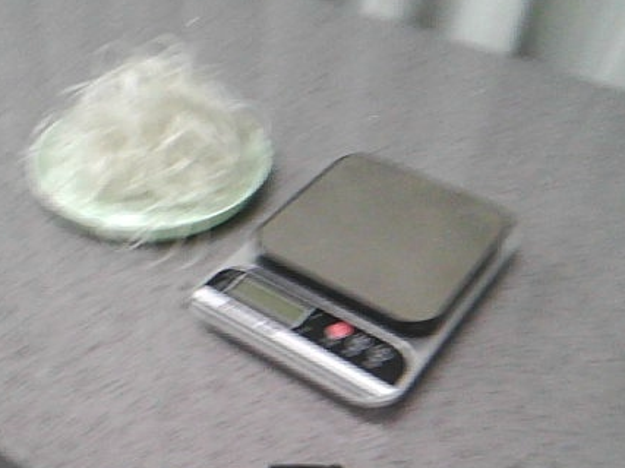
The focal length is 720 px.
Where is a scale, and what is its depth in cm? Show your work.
Location: (359, 278)
Edges: (281, 209), (447, 338)
Apparent span = √((447 − 281)² + (338 − 209)²) = 210 px
True span ≈ 14.2 cm
Depth = focal length × true span ÷ apparent span = 720 × 14.2 ÷ 210 = 48.7 cm
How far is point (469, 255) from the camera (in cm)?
46.9
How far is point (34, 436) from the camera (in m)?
0.402
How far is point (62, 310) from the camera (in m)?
0.471
